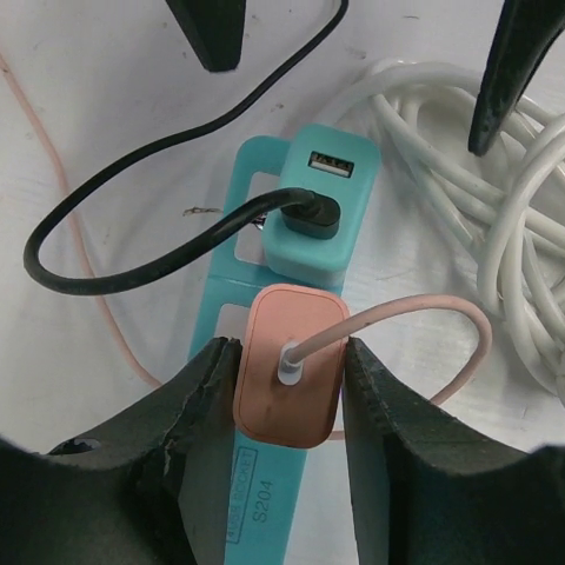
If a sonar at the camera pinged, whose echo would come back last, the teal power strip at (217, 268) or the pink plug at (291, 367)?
The teal power strip

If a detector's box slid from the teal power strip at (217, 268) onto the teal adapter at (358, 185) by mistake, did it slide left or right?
Right

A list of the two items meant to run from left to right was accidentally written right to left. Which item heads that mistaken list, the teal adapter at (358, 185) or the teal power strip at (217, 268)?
The teal adapter

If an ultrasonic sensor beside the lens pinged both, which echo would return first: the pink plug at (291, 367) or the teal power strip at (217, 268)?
The pink plug

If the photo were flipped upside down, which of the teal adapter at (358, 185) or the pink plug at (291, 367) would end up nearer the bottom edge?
The teal adapter

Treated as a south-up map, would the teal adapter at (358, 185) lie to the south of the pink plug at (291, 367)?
Yes

